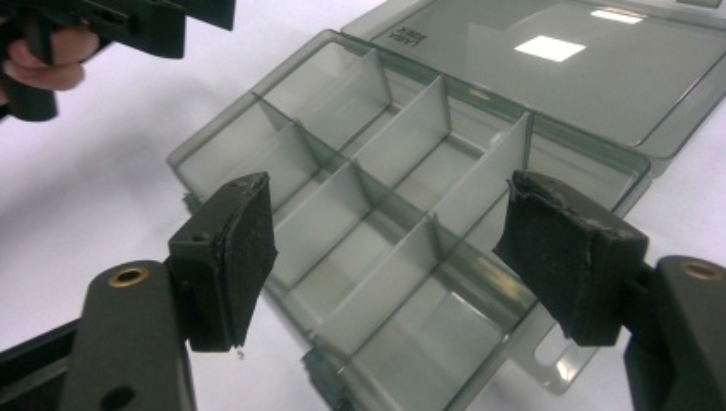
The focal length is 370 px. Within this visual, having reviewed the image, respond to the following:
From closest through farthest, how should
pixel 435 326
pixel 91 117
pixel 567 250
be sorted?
pixel 567 250 → pixel 435 326 → pixel 91 117

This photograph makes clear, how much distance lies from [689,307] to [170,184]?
0.944 feet

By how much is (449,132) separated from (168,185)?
0.659ft

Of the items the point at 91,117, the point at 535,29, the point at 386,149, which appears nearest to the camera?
the point at 386,149

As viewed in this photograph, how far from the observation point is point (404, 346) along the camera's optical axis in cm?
16.2

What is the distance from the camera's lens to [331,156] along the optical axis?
0.623 ft

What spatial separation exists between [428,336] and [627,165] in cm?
10.2

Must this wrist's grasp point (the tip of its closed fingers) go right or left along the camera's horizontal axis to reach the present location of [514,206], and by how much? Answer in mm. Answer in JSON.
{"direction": "right", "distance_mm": 31}

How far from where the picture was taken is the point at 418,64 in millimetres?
195

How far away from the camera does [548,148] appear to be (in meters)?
0.180

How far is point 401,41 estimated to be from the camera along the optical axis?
249mm

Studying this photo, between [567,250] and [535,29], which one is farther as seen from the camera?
[535,29]

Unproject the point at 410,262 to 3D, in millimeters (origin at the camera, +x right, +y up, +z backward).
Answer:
(20, -24, -154)

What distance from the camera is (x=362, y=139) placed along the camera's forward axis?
0.235 metres

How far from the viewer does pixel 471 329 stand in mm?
157

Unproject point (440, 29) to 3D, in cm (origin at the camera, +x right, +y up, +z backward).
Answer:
(5.8, 12.8, -27.2)

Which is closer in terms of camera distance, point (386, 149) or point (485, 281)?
point (485, 281)

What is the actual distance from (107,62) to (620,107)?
497mm

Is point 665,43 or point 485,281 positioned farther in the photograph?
point 665,43

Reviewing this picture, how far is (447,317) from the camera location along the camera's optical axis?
0.534ft

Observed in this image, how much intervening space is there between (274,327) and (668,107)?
0.740 ft

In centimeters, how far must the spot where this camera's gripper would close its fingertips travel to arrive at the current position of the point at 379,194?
6.4

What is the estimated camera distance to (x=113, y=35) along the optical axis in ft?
0.542

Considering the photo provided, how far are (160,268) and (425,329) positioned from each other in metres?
0.121

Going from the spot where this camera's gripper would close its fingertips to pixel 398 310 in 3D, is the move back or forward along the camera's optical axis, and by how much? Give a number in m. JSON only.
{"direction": "forward", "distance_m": 0.058}

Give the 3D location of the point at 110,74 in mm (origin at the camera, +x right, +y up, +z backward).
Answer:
(-274, 142, -401)

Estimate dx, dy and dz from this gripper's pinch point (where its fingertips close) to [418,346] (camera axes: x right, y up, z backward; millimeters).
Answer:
(15, -54, -48)
